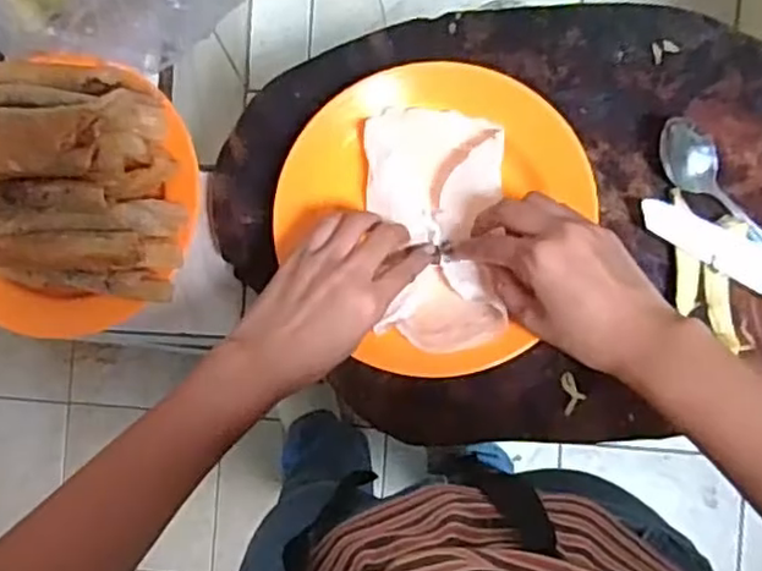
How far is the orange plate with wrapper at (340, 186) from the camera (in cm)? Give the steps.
Endpoints: (271, 214), (599, 214)
Physical span ≈ 22.7 cm
Apparent span = 599 − 271 = 328 px
Focal length ≈ 770 px
Depth = focal length × physical span / apparent span = 770 × 22.7 / 328 = 53.3 cm
